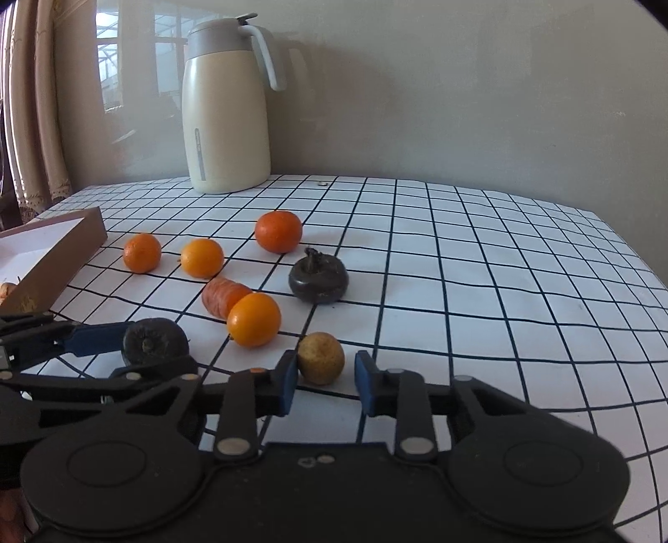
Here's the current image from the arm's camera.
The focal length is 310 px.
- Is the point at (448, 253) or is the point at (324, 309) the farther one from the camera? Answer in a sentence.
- Between the point at (324, 309) and the point at (448, 253), the one that lies farther from the camera is the point at (448, 253).
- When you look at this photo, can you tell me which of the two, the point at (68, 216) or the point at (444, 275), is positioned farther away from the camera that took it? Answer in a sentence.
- Of the two, the point at (68, 216) and the point at (444, 275), the farther is the point at (68, 216).
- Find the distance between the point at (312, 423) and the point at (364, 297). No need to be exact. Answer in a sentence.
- A straight line from the point at (312, 423) to the point at (364, 297) would be 11 centimeters long.
